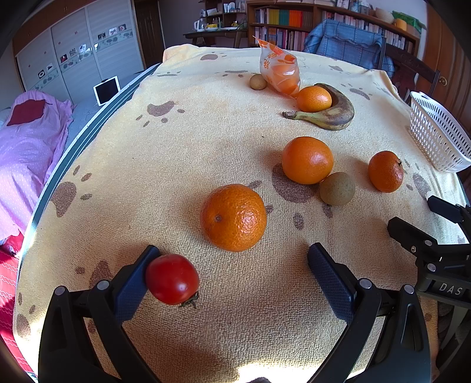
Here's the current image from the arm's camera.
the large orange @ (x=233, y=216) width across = 1.5 in
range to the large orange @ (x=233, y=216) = 3.7 in
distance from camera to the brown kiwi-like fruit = 4.6 in
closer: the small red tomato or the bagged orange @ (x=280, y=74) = The small red tomato
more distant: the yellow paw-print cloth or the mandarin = The yellow paw-print cloth
